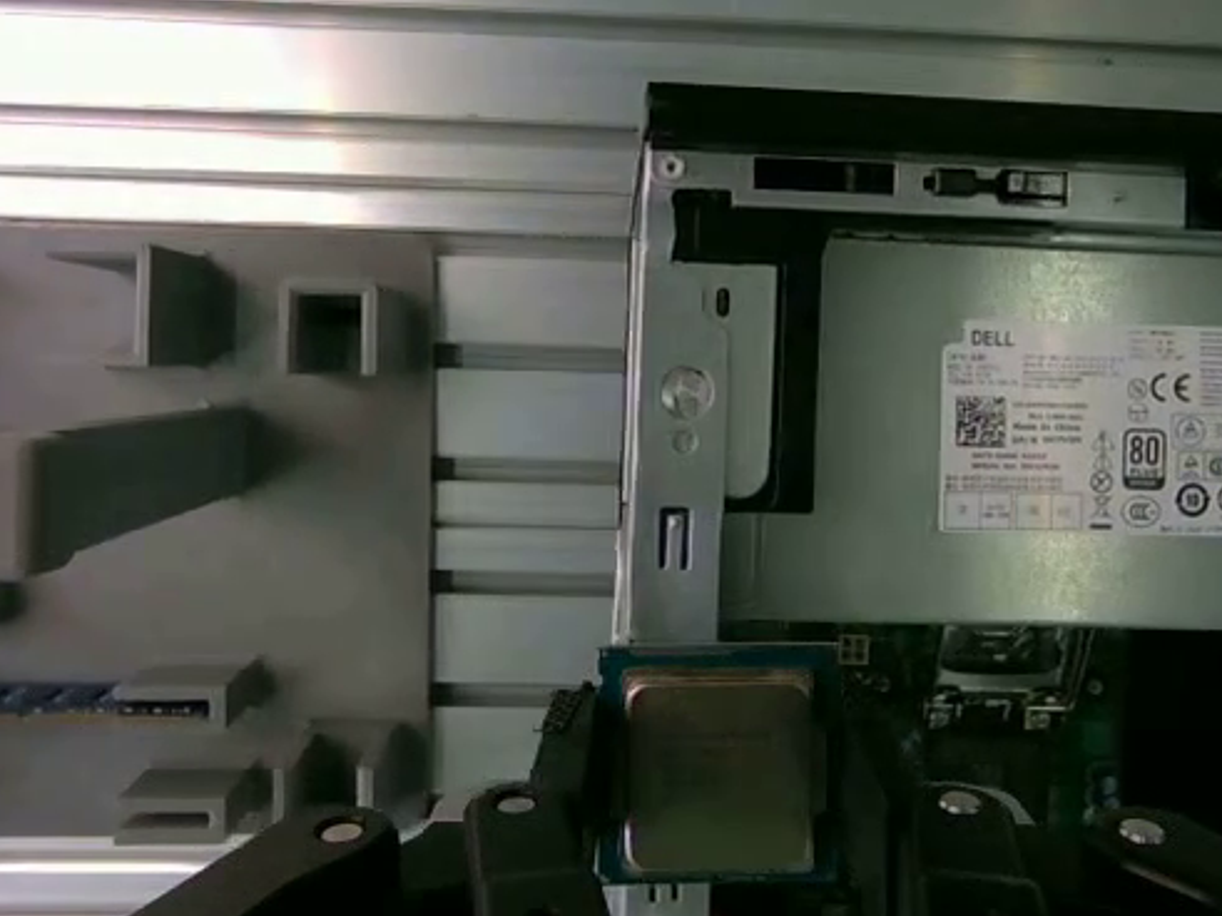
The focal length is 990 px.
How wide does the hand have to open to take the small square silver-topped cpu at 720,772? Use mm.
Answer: 29 millimetres
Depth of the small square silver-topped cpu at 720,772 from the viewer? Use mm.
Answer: 146 millimetres
